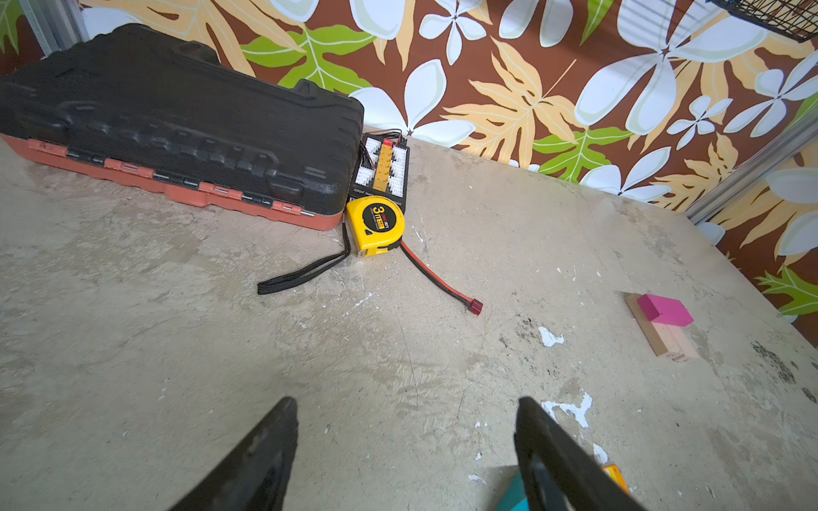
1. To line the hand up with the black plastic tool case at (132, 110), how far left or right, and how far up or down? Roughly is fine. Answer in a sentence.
Getting the TCP in line with the black plastic tool case takes 9 inches to the left and 3 inches up.
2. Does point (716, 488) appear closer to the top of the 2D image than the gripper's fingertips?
No.
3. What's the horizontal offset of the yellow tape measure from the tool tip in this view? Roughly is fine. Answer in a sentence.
Measured left/right from the fingertips, the yellow tape measure sits 1 inch to the left.
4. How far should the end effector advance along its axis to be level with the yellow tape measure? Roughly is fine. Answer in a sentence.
Depth-wise, along the approach, the yellow tape measure lies in front of the fingers by 8 inches.
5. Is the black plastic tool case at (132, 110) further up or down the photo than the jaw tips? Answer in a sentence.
The black plastic tool case at (132, 110) is further up in the photo.
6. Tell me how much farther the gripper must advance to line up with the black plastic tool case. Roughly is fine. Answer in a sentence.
Along the gripper's pointing direction, the black plastic tool case lies ahead of the fingertips by 8 inches.
